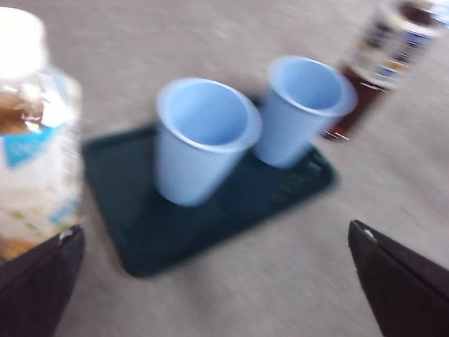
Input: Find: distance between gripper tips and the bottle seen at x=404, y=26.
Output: 0.325 meters
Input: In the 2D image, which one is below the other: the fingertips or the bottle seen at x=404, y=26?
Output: the fingertips
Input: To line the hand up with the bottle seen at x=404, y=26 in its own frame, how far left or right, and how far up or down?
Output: right 0.179 meters, up 0.056 meters
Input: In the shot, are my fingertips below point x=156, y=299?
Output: no
